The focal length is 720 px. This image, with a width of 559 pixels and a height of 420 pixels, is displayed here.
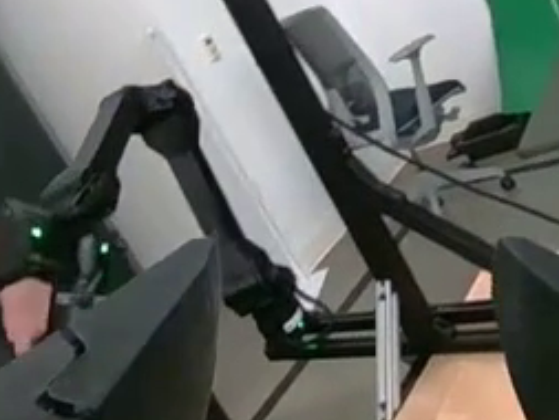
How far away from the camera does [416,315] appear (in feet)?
2.815

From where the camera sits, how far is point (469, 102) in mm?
3772

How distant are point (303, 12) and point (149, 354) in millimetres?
3256

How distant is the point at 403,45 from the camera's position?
11.709 feet

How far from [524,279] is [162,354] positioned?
0.047 metres

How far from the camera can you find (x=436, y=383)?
820 mm

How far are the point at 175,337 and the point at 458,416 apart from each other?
0.725m

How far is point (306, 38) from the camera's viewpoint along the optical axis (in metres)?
3.269

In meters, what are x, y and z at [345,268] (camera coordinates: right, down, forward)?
(0.344, 0.293, 3.725)

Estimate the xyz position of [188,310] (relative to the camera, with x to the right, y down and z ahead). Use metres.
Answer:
(-0.011, 0.012, 0.086)

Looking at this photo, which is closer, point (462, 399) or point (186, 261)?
point (186, 261)

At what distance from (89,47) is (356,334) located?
277.1 cm

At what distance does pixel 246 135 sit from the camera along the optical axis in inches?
141.96

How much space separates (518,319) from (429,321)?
0.786m

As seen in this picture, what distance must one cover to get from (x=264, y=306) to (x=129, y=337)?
0.967 m

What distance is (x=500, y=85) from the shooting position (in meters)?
3.779

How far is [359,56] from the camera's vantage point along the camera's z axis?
10.625 ft

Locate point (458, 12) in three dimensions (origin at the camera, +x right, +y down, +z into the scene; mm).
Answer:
(949, -1048, 3684)

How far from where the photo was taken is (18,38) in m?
3.467
